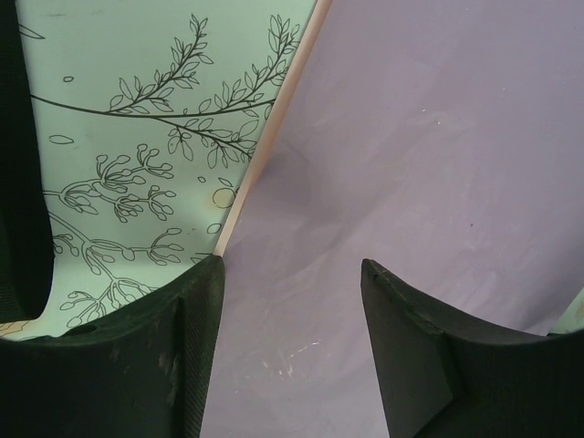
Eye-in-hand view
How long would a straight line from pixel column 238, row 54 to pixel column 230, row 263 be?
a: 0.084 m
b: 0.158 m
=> a
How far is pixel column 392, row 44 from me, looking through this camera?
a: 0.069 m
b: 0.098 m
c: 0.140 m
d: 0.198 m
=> c
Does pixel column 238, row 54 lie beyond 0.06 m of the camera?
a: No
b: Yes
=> b
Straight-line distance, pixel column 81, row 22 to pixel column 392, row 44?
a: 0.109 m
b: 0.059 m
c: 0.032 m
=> a
